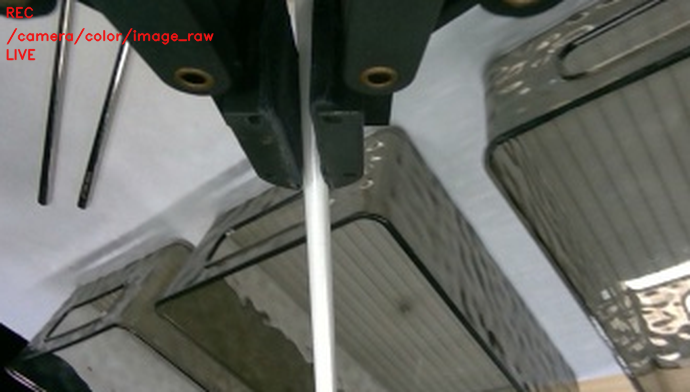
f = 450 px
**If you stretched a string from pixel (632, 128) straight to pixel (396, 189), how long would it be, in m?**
Approx. 0.12 m

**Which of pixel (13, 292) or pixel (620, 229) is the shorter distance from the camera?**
Pixel (620, 229)

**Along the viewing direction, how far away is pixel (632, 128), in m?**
Approx. 0.21 m

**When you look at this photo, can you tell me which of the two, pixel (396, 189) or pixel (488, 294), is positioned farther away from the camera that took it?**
Pixel (488, 294)

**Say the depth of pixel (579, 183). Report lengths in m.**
Approx. 0.24 m

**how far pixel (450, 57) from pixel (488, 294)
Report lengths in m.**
Approx. 0.13 m

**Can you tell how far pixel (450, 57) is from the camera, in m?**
Approx. 0.21 m

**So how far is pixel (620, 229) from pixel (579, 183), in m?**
Approx. 0.04 m

